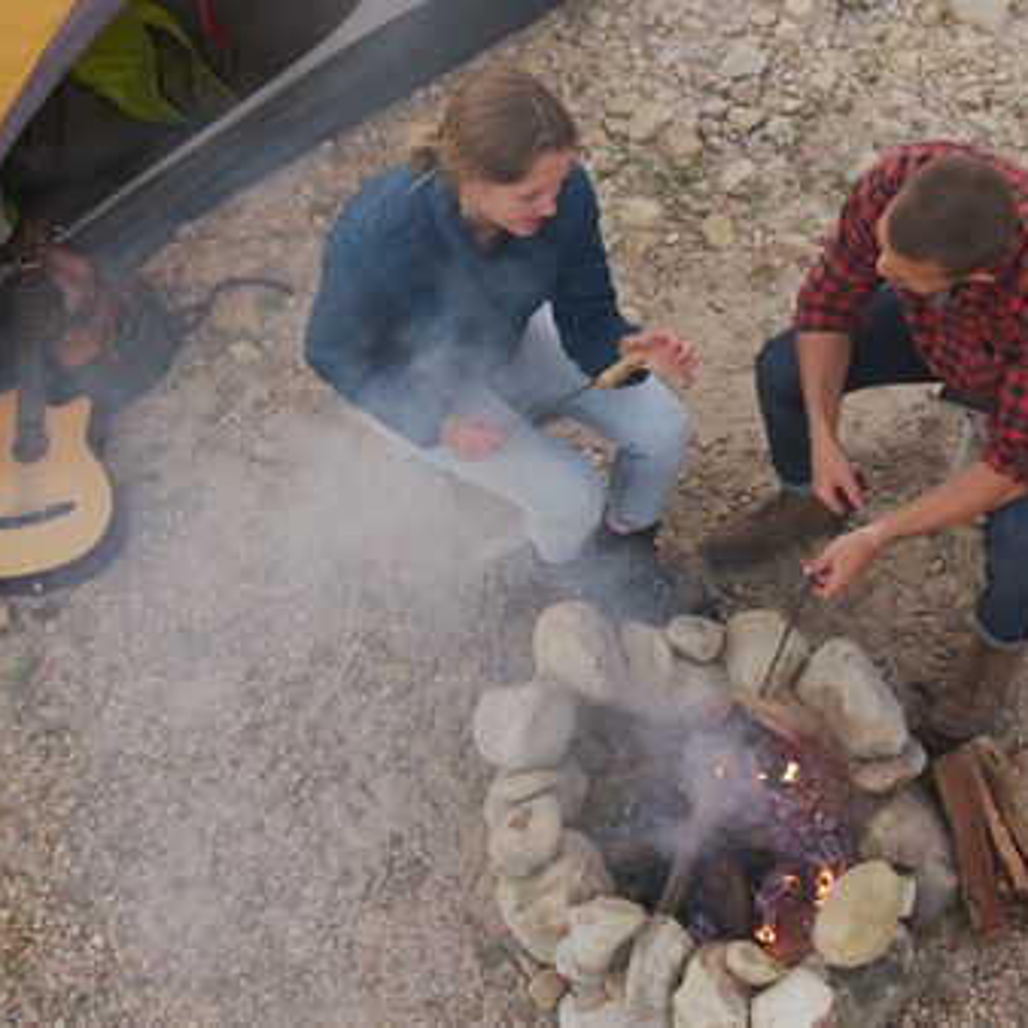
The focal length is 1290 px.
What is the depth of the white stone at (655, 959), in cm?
299.6
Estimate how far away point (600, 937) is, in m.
3.057
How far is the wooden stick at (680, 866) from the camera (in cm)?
322.9
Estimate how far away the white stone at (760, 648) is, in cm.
350.4
